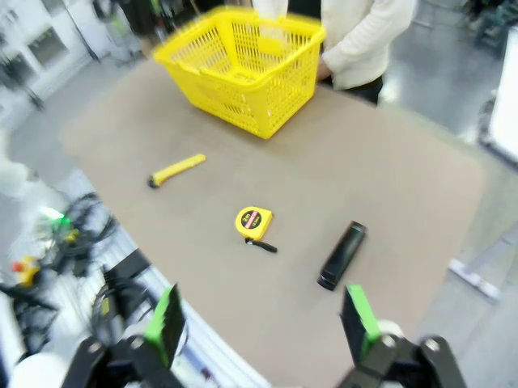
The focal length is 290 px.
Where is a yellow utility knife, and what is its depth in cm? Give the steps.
Position in the image: (176, 170)
Edges: (148, 184), (201, 154)
Apparent size = sqrt((201 - 148)^2 + (184 - 154)^2) = 61 px
Actual size: about 14.2 cm
Depth = focal length * actual size / apparent size = 290 * 14.2 / 61 = 67.5 cm
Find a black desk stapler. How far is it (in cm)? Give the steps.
Position in the image: (341, 255)
Edges: (323, 287), (361, 224)
Apparent size = sqrt((361 - 323)^2 + (287 - 224)^2) = 74 px
Actual size: about 12.1 cm
Depth = focal length * actual size / apparent size = 290 * 12.1 / 74 = 47.4 cm
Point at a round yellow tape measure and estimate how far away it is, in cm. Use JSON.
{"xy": [252, 222], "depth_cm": 53.0}
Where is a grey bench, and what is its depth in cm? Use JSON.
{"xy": [388, 179], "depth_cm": 54.1}
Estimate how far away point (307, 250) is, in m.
0.50
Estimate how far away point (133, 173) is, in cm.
69.2
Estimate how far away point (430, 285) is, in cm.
42.4
